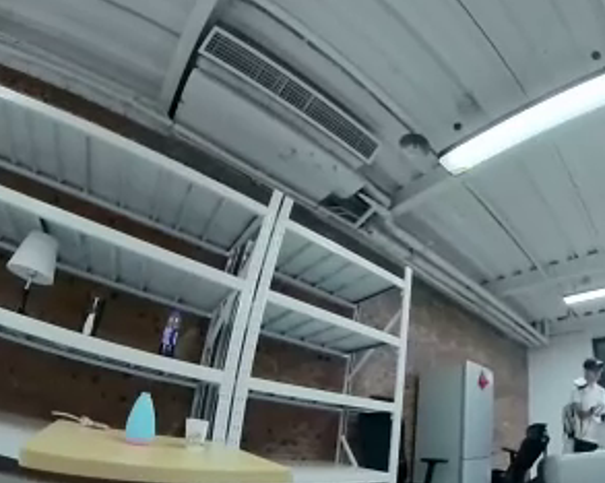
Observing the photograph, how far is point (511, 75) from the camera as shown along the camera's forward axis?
1.663m

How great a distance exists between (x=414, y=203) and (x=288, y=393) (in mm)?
1848

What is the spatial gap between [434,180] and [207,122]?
1668 mm

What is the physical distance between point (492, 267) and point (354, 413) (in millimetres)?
2464

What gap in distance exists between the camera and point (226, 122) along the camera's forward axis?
2.215m

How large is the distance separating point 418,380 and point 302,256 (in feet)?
5.646

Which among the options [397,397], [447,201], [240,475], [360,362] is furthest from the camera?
[447,201]

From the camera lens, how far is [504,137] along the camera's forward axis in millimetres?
1621

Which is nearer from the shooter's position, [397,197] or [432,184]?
[432,184]

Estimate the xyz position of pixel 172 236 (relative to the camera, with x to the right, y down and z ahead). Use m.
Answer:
(-0.808, -0.055, 2.079)

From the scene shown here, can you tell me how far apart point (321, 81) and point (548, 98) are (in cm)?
140.2

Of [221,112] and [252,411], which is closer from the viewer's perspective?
[252,411]

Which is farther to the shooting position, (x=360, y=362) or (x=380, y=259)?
(x=380, y=259)

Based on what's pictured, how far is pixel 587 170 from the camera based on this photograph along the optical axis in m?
1.877

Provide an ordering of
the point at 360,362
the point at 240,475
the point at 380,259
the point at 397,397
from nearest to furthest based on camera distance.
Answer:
the point at 240,475 → the point at 397,397 → the point at 360,362 → the point at 380,259

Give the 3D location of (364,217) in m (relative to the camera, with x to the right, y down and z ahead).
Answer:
(0.487, -0.202, 2.586)

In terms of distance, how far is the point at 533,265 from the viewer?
118.50 inches

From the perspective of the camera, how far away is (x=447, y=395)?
2.175 meters

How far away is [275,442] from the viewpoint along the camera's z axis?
181.9 cm

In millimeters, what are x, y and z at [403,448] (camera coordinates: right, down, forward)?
(744, 1702, 2100)

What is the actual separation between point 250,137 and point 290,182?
46.1cm

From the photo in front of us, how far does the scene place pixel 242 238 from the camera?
197.2 cm

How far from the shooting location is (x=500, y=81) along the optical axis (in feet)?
5.668
